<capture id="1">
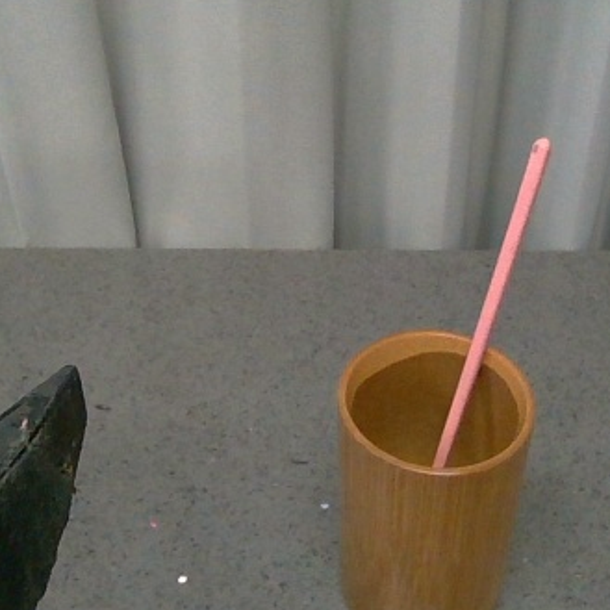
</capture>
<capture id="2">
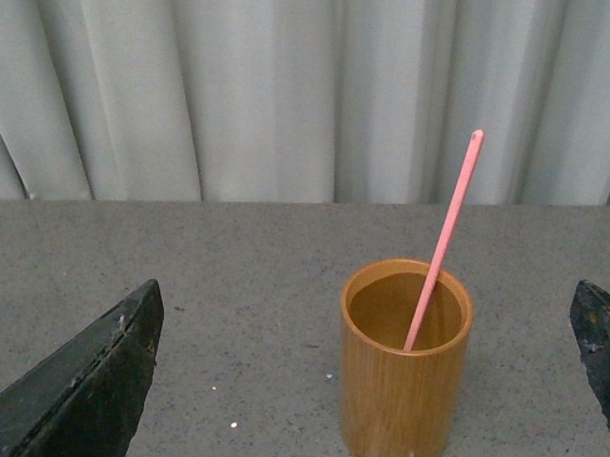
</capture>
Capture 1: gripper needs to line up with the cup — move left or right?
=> right
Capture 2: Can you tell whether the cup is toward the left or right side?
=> right
